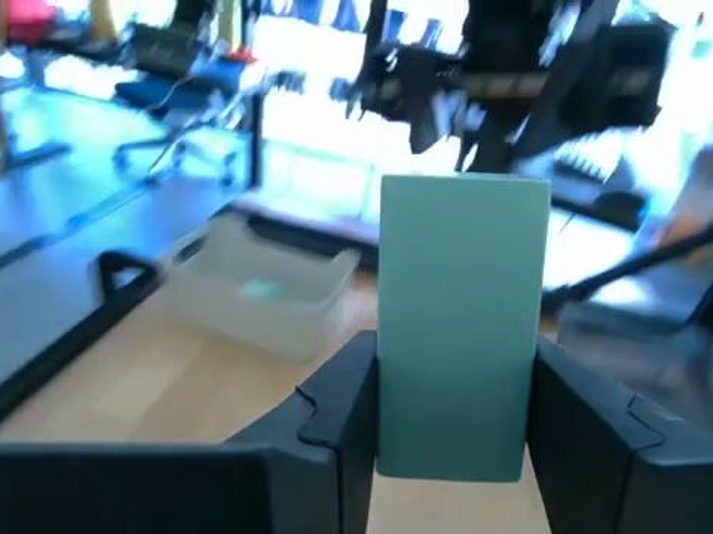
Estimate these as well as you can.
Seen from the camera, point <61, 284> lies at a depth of 203.9 cm.
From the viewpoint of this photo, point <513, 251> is 8.7 cm away.
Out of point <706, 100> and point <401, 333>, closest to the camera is point <401, 333>.
